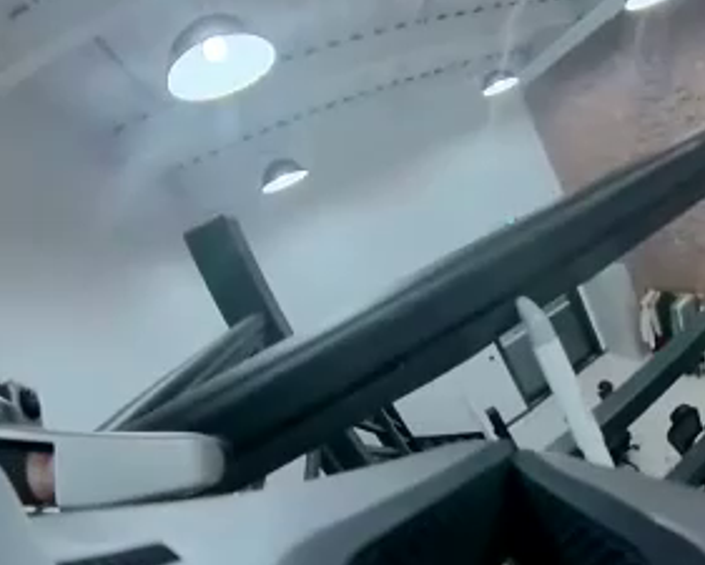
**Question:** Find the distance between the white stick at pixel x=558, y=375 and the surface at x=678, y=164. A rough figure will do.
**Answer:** Roughly 0.26 m.

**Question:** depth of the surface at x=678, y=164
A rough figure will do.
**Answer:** Roughly 0.27 m.

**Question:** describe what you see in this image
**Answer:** A tilted, slightly blurry view of a room with dome-shaped lamps overhead, a long dark beam-like object cutting across the middle, and pale and dark gripper parts up close at the bottom.

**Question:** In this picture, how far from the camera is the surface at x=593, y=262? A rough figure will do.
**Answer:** Roughly 0.28 m.

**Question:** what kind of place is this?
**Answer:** It's an indoor room with pale walls, a brick-like wall on the right and lamps hanging from the ceiling.

